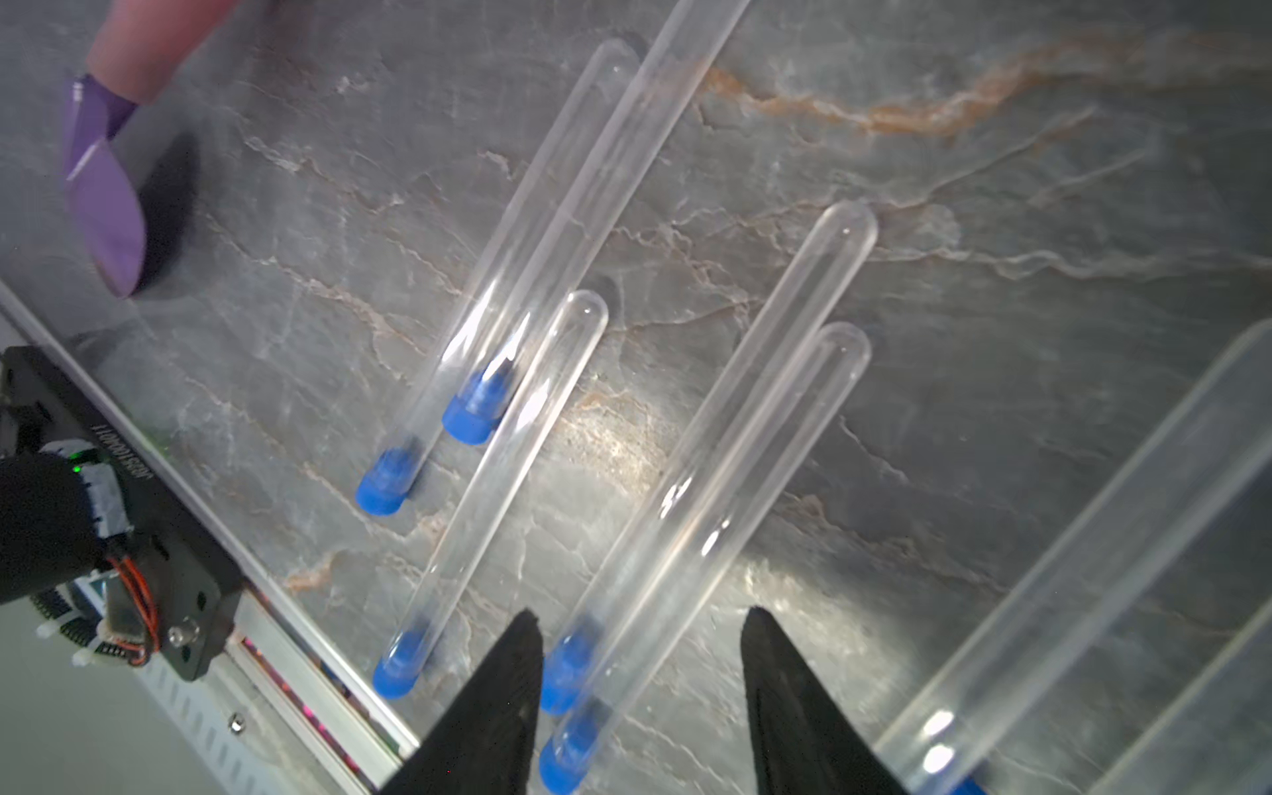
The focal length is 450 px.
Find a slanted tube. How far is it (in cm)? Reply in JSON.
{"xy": [576, 329], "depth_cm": 13.4}
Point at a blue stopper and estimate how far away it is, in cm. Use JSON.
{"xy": [391, 476], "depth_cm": 15.3}
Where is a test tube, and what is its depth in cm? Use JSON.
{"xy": [461, 401], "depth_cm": 13.9}
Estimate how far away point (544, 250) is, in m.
0.136
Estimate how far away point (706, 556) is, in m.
0.130
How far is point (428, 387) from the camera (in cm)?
15.8
